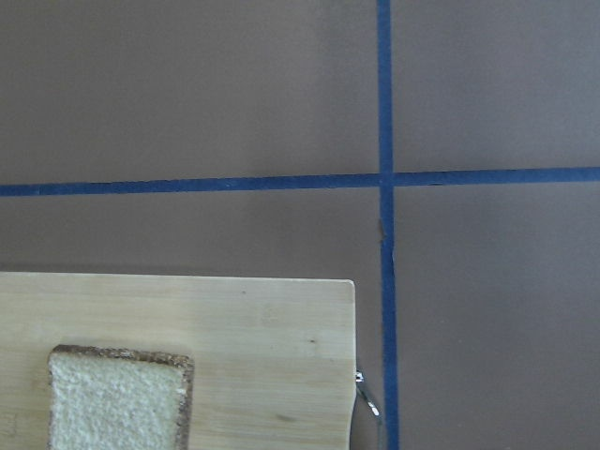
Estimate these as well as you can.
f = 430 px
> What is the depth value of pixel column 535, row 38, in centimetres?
32 cm from the camera.
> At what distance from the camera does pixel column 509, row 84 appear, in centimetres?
Close to 32 cm.
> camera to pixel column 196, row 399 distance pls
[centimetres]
32 cm, roughly.
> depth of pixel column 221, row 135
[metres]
Pixel column 221, row 135 sits about 0.35 m away.
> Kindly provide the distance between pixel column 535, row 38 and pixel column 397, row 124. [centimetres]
Around 12 cm, point to point.
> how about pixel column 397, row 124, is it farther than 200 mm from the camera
yes
